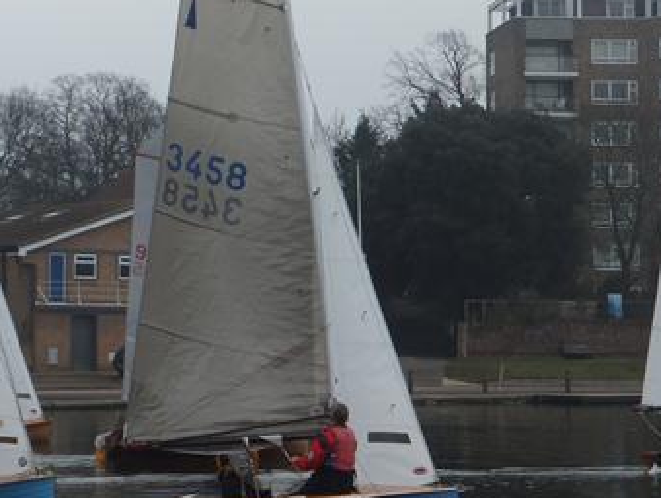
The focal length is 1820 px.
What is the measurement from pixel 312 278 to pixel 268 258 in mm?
674

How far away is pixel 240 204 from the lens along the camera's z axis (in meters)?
25.1

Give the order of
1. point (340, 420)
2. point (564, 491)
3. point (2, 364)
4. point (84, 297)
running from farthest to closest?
1. point (84, 297)
2. point (564, 491)
3. point (2, 364)
4. point (340, 420)

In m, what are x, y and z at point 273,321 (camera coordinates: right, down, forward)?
(-0.78, 0.99, 25.05)

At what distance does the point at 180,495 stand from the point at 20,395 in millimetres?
13893

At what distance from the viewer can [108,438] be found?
39.2 meters

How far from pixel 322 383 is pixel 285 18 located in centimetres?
500

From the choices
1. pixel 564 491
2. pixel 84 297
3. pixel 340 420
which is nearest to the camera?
pixel 340 420

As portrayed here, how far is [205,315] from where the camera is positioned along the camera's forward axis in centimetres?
2526

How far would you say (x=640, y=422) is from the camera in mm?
59069

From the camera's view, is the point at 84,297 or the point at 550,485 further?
the point at 84,297

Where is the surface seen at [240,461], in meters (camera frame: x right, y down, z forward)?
(-1.22, 2.88, 24.66)

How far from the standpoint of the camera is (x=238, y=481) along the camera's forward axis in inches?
965

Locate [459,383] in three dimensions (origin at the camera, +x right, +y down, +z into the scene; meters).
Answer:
(5.40, 5.66, 76.94)

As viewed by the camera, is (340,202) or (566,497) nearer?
(340,202)

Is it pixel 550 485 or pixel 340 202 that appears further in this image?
pixel 550 485

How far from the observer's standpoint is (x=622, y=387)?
7549 cm

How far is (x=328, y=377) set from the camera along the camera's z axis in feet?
81.6

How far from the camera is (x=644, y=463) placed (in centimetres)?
4230

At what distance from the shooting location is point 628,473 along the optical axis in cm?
3979

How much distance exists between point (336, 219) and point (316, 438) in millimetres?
3066

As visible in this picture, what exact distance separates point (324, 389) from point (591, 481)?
14338 mm

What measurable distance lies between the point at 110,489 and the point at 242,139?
12.3 m
